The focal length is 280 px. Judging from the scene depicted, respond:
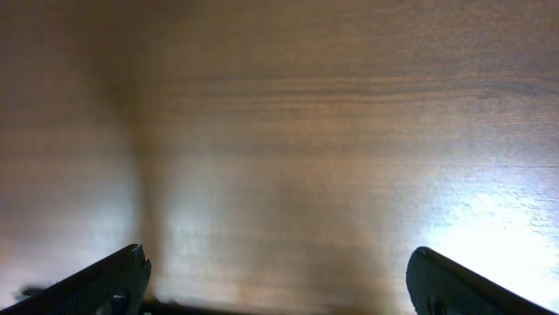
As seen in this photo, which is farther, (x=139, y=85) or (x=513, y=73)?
(x=139, y=85)

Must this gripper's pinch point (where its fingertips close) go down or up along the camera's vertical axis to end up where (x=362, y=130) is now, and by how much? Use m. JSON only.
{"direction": "up", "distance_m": 0.064}

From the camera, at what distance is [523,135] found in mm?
290

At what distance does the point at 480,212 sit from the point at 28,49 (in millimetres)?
641

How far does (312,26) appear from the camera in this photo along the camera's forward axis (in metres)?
0.311

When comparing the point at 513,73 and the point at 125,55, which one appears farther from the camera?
the point at 125,55

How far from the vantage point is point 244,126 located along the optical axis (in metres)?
0.361

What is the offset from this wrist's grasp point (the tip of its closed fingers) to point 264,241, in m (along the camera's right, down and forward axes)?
(-0.018, 0.084, 0.306)

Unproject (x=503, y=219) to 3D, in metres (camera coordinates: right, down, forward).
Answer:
(0.255, 0.071, 0.316)

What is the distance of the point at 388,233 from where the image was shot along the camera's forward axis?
353 millimetres

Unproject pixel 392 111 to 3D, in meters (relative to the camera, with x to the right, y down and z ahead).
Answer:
(0.129, -0.050, 0.314)

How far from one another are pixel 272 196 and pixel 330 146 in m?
0.102

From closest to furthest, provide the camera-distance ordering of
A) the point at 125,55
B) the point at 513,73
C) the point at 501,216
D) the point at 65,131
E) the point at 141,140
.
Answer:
the point at 513,73 → the point at 501,216 → the point at 125,55 → the point at 141,140 → the point at 65,131

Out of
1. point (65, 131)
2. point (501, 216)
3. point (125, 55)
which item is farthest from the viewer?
point (65, 131)

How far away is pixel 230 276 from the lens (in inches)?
17.01

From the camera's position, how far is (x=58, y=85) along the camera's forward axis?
1.361 ft

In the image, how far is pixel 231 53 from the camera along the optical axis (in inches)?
13.41

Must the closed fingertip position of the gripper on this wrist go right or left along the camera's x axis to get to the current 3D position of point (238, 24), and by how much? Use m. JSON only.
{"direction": "left", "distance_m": 0.045}

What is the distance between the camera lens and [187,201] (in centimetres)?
41.4

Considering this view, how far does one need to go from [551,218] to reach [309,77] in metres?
0.305

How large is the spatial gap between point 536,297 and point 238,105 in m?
0.421

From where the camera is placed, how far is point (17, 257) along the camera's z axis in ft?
1.786

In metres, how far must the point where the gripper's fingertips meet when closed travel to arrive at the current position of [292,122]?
0.262

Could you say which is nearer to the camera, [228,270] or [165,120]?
[165,120]

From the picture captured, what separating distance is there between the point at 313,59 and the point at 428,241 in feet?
0.844

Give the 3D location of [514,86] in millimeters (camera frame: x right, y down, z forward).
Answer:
(238, -70, 281)

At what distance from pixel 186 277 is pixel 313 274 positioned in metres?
0.207
